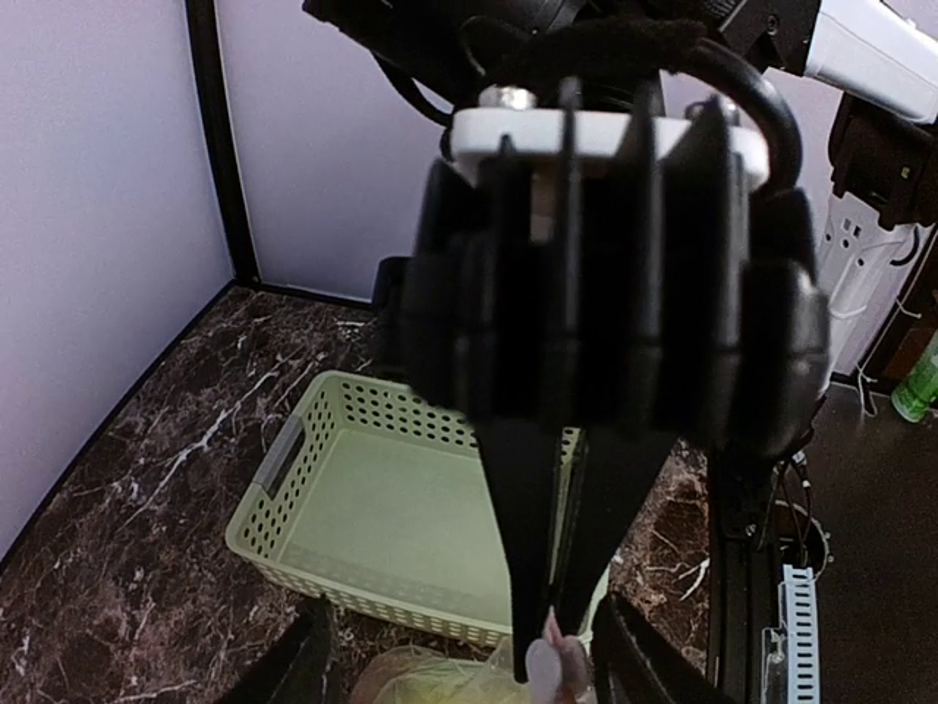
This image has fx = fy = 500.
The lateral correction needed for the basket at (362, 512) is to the left.
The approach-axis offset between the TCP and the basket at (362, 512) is 29.9 centimeters.
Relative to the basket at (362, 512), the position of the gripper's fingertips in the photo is lower.
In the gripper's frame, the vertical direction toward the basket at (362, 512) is down.
